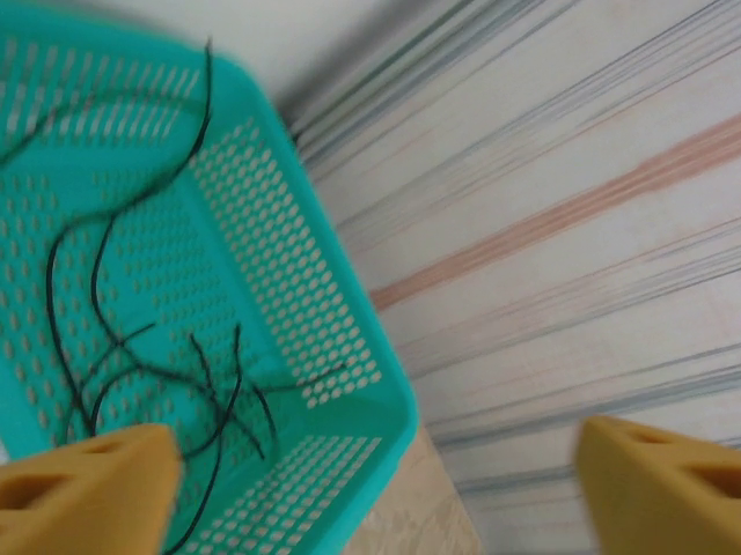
Where's the teal basket at pixel (345, 268) relative to the claw, left or right?
left
The teal basket at pixel (345, 268) — depth (inches)? Just the number.
15.1
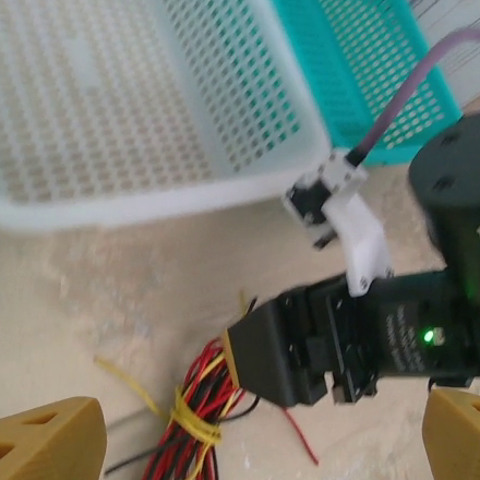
Where's the white basket at pixel (75, 106) relative to the claw, left or right?
left
The white basket at pixel (75, 106) — depth (inches)? Just the number.
13.3
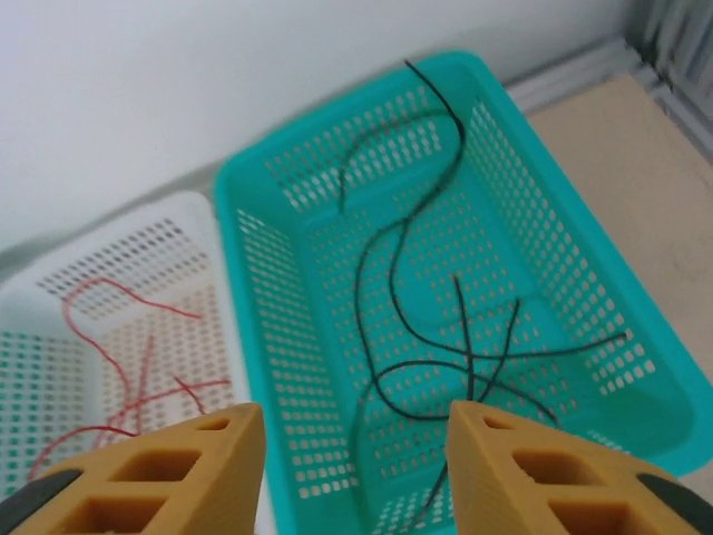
Where's the basket at pixel (234, 279) relative to the claw, left or right?
left
The basket at pixel (234, 279) — depth (inches)? Just the number.
14.1
